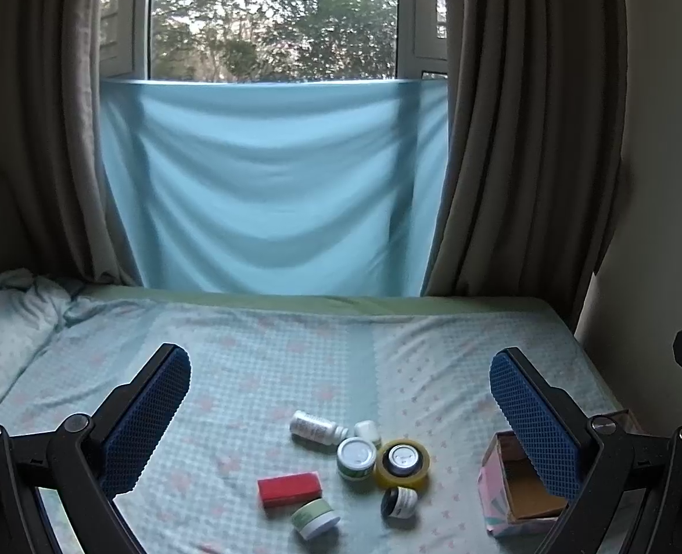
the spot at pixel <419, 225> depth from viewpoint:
118.7 centimeters
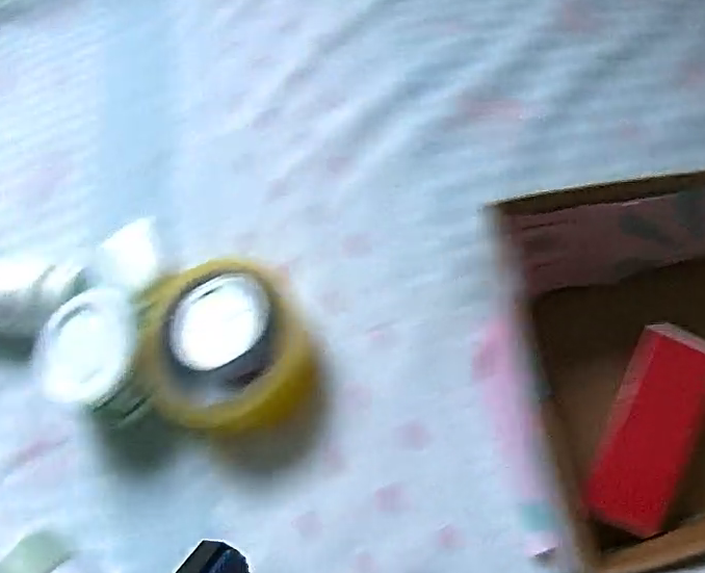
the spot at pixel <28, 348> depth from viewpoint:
41.6 centimeters
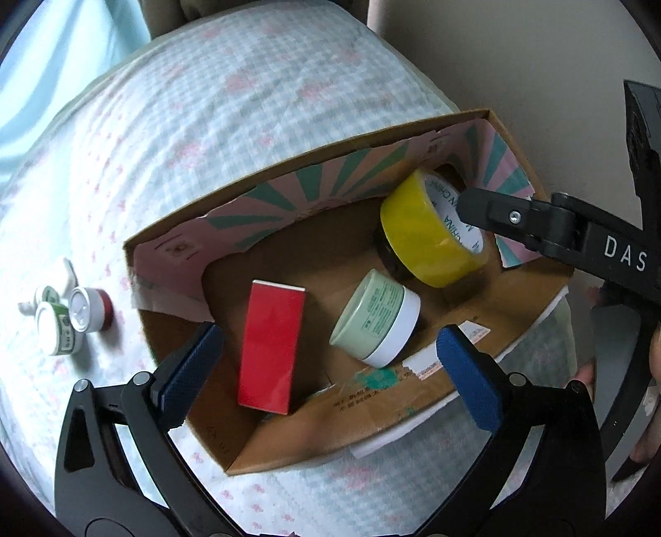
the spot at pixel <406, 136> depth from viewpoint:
16.2 centimeters
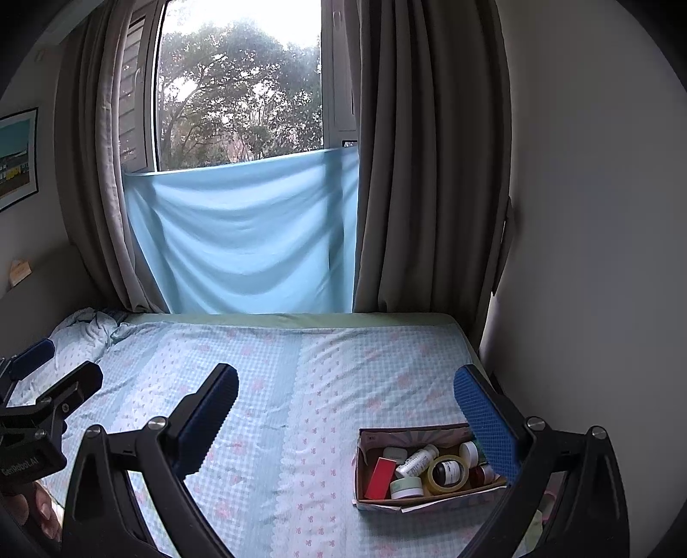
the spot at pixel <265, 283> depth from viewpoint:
123.6 centimeters
